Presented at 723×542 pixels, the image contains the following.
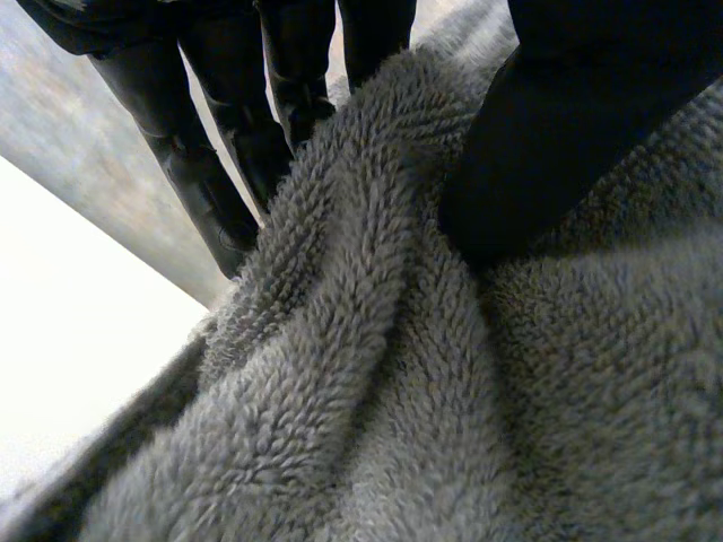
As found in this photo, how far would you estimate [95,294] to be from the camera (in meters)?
0.388

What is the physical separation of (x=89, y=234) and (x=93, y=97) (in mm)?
130

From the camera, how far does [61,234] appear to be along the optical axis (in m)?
0.394

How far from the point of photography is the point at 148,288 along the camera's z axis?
1.371ft

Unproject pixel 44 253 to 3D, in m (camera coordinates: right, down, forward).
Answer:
(-0.274, -0.018, 0.379)

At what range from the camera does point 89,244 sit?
405 mm

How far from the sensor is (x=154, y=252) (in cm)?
44.2

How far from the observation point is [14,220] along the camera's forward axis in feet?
1.238

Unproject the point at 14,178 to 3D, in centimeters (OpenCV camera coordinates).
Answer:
(-31.6, -8.7, 39.8)

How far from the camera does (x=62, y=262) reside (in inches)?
15.07

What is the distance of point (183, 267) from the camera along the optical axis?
44.7 cm

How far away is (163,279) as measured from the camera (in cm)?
43.4

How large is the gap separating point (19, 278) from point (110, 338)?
87 millimetres

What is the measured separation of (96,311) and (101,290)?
0.018m

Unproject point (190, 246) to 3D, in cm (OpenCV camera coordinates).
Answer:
(-17.3, -2.8, 44.5)
